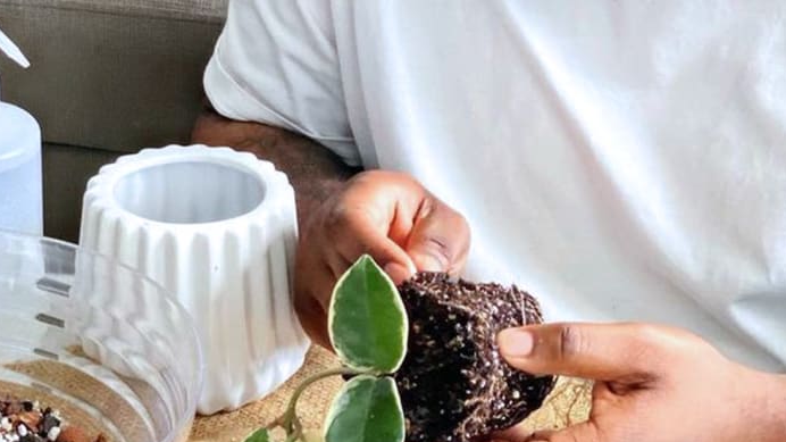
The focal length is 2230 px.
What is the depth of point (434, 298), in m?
1.054
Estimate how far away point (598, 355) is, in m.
1.063
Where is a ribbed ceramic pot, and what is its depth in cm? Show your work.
Pixel: (203, 257)
Edges: (135, 155), (287, 377)
Span in pixels = sqrt((287 - 135)**2 + (377 - 155)**2) = 269 px
True span ~ 14.5 cm
Distance = focal length * true span / span in pixels = 2230 * 14.5 / 269 = 120.2 cm
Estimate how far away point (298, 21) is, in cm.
138.9
